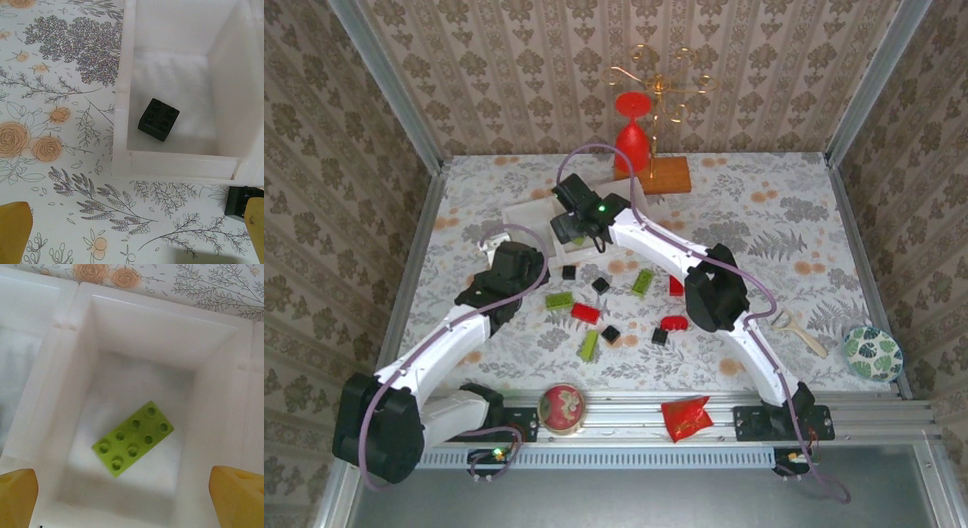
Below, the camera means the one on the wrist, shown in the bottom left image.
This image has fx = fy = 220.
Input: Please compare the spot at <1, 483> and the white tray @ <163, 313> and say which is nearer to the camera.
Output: The spot at <1, 483> is closest.
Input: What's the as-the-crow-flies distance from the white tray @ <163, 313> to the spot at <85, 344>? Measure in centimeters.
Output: About 6.0 cm apart.
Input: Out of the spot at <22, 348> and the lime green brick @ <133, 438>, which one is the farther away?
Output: The spot at <22, 348>.
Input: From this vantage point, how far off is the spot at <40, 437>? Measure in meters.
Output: 0.118 m.
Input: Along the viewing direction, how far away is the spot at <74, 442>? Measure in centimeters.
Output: Its depth is about 19.2 cm.
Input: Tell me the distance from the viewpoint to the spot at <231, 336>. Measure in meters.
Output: That's 0.158 m.
